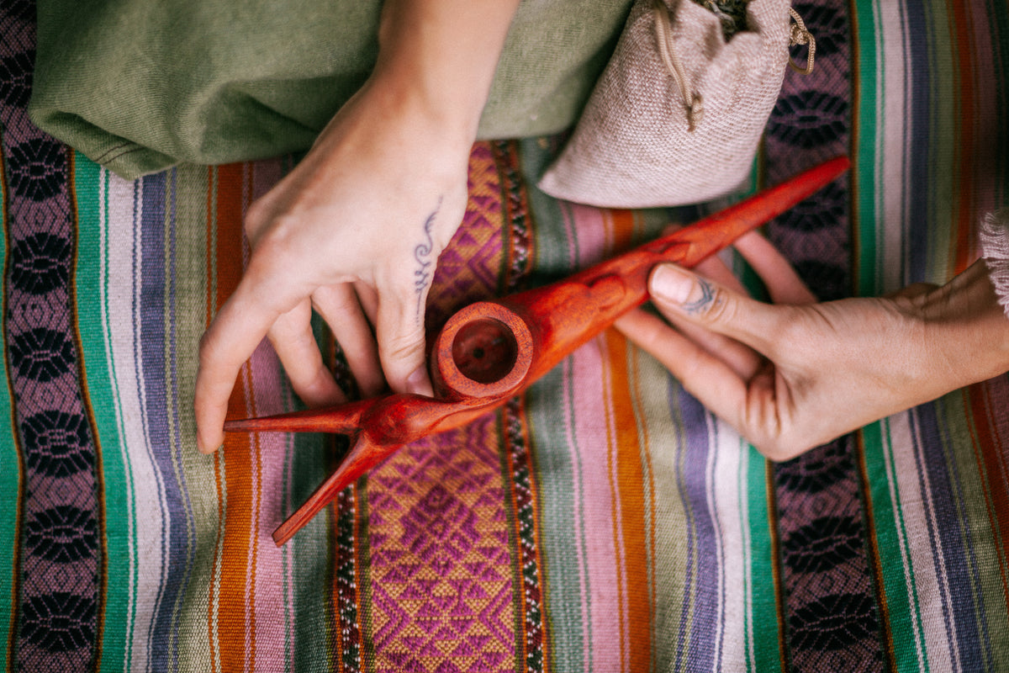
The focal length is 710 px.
The longest measurement of the wooden pipe at (516, 344) is around 28.0 cm.
The wooden pipe at (516, 344) appears at a camera distance of 27.3 cm.
